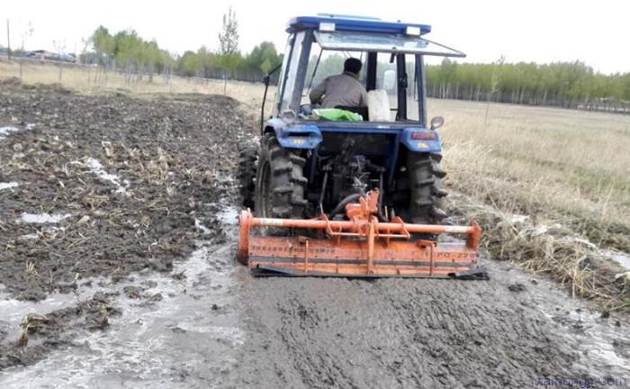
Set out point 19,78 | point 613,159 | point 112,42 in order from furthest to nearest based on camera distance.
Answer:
1. point 112,42
2. point 19,78
3. point 613,159

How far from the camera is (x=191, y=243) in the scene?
645 centimetres

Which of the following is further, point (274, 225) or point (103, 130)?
point (103, 130)

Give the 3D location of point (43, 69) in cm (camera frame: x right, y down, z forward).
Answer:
(-1973, -906, 4547)

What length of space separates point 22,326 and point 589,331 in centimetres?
406

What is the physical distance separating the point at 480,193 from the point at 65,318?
698 centimetres

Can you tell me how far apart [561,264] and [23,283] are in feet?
16.3

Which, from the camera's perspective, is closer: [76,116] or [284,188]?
[284,188]

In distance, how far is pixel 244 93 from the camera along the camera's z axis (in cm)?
4197

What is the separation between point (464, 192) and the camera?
1018 centimetres

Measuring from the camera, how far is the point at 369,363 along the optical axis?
13.0 ft

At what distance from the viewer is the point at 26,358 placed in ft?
12.3

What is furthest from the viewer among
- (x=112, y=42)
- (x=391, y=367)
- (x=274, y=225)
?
(x=112, y=42)

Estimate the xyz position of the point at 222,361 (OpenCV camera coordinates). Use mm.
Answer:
(-581, 1052, 3939)

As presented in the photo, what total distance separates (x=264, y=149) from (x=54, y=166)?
460cm

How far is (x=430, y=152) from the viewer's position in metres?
5.90

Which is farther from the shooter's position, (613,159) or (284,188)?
(613,159)

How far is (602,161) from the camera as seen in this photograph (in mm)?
14664

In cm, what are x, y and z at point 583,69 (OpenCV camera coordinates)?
(2851, -1323, 6638)

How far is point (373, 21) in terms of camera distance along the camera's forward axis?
5.94 metres

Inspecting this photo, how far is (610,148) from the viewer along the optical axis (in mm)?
17578

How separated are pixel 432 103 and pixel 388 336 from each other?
42.5 m

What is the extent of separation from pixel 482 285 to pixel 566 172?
27.1 ft
